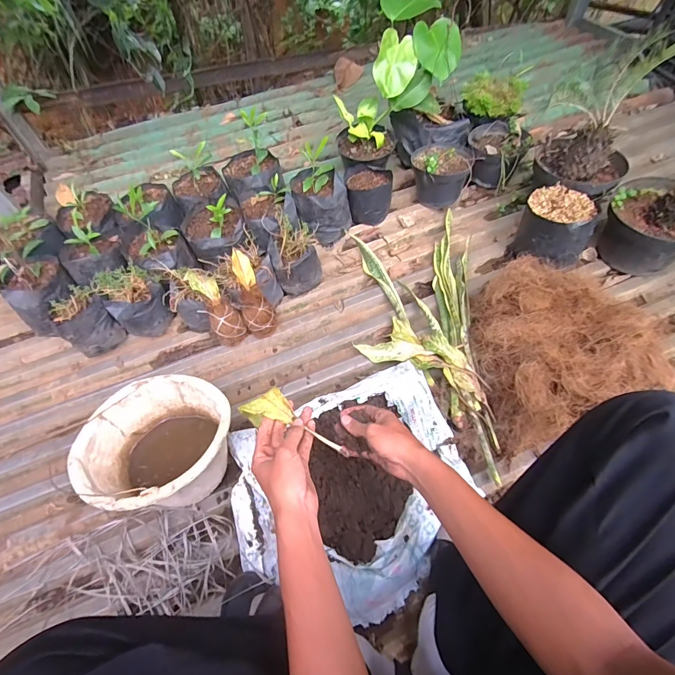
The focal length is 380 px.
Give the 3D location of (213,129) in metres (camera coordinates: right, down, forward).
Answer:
(-0.473, -0.792, 1.430)

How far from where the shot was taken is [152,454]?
2.891 ft

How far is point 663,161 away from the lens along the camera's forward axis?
1151 mm

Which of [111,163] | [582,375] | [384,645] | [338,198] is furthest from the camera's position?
[111,163]

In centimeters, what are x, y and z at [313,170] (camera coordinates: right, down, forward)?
(-6.3, -43.5, 98.0)

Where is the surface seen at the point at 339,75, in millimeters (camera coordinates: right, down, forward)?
(7, -1057, 1519)

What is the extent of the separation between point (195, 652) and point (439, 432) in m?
0.497

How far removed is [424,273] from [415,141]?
0.442 m

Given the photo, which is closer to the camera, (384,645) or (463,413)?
(384,645)

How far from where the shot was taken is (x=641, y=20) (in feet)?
4.861

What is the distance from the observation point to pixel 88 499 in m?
0.568

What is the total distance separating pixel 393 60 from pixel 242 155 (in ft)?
1.541

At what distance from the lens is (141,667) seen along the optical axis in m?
0.293

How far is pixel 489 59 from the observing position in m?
1.506

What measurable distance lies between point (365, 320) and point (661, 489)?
0.661 metres

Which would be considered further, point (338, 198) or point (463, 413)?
point (338, 198)

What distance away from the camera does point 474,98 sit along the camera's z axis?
1.073m

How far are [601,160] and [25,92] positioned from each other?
1.712 meters

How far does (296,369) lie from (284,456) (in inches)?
17.02

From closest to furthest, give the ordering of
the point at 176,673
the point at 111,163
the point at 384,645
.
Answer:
the point at 176,673
the point at 384,645
the point at 111,163

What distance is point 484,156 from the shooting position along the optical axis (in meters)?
1.053

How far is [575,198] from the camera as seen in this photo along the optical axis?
0.867m

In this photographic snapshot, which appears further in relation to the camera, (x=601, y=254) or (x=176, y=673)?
(x=601, y=254)
